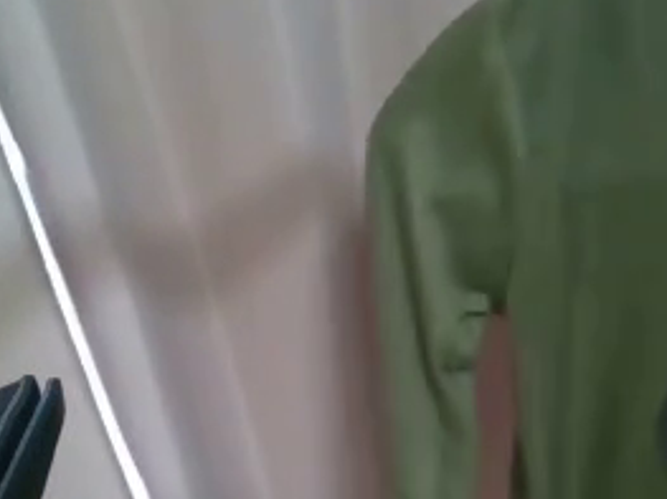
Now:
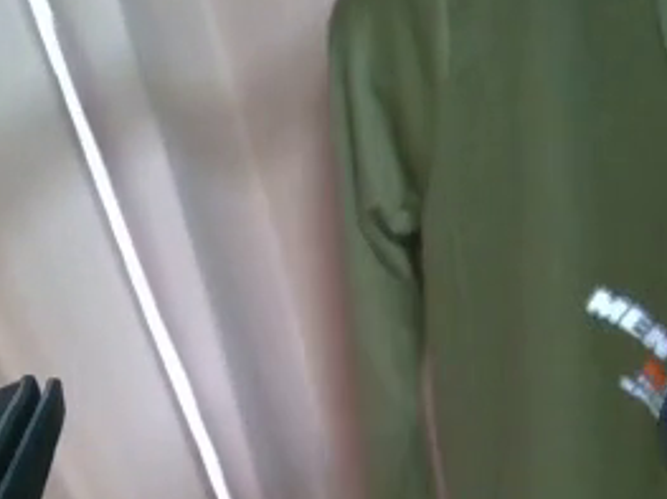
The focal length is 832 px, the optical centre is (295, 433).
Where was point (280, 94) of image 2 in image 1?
[233, 234]
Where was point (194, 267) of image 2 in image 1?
[154, 387]
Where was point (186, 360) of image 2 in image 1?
[146, 474]
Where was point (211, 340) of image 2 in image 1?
[170, 455]
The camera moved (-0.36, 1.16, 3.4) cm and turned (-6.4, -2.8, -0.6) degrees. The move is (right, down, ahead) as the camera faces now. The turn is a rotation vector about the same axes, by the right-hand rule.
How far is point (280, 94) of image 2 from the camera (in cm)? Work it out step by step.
In image 1: (233, 234)
Lens distortion: small
With the camera's turn undone = (233, 234) rotated by (6.4, 2.8, 0.6) degrees = (275, 133)
Shift in y = 133 - 94 = 39 px
Pixels from centre = 133 - 433 = -300 px
Depth = (focal length × move down - pixels from centre × move ahead) / shift = (832 × 1.16 - (-300) × 3.4) / 39 = (965.12 - (-1020)) / 39 = 1985.12 / 39 = 50.9 cm
